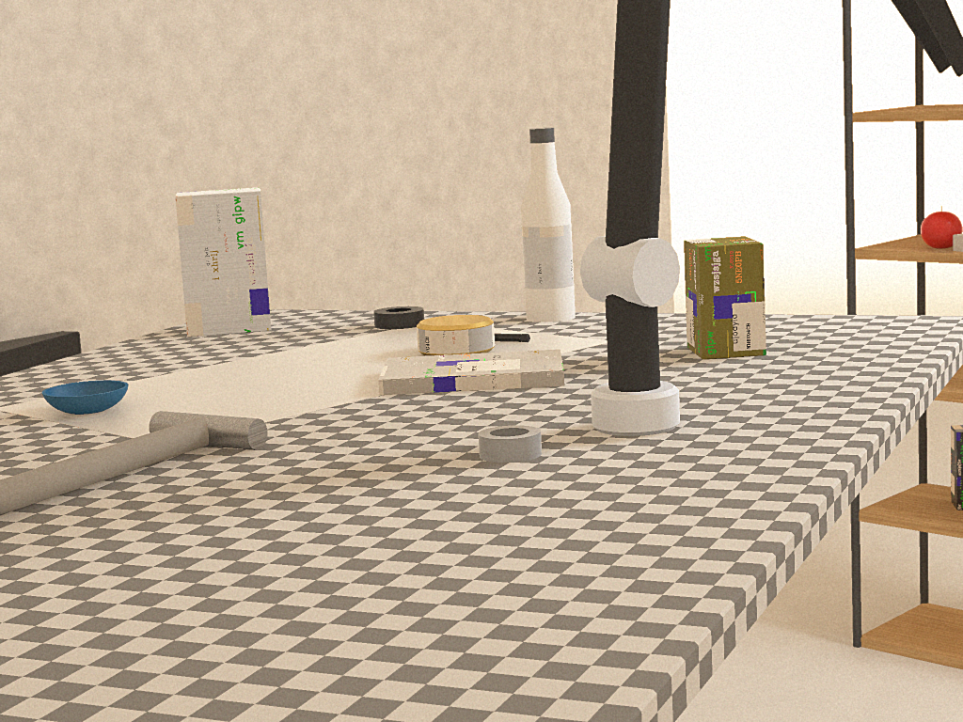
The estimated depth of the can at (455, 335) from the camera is 1.84 m.
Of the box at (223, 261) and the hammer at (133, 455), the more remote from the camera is the box.
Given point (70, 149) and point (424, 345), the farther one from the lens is point (70, 149).
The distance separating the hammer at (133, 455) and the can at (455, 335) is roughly 0.54 m.
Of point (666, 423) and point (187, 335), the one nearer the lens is point (666, 423).
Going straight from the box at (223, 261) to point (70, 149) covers 3.11 m.
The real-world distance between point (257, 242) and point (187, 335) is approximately 0.14 m.
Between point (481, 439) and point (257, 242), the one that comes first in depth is point (481, 439).
